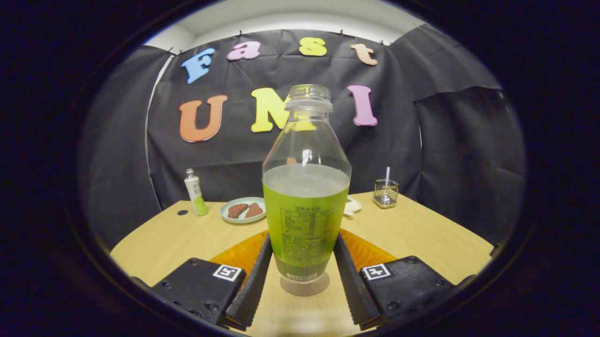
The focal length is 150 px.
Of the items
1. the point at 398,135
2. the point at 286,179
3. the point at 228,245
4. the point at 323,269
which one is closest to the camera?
the point at 286,179

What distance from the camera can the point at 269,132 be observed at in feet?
2.198

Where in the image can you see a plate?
(234, 217)

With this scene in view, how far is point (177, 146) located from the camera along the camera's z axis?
0.579 metres

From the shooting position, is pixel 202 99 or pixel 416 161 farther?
pixel 416 161

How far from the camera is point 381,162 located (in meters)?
0.771

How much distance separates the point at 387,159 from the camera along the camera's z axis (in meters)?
0.772

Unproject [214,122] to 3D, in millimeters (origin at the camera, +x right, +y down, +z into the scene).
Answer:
(-445, -280, 614)

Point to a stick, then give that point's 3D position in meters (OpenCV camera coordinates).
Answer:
(387, 176), at (0.332, 0.023, 0.535)

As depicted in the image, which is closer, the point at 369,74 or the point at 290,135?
the point at 290,135

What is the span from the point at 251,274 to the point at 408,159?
1.007m

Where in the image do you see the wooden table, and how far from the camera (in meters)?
(422,234), 0.283 meters

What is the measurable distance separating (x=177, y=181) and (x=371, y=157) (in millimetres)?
1079

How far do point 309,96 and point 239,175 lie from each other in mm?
667

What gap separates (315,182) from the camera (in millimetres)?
86

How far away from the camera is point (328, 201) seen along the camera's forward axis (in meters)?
0.087

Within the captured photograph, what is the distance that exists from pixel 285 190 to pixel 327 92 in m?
0.082

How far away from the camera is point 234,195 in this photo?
68.1 cm

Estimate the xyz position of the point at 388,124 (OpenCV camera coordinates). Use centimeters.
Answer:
(48.6, -31.4, 73.5)

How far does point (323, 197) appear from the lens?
0.281 feet
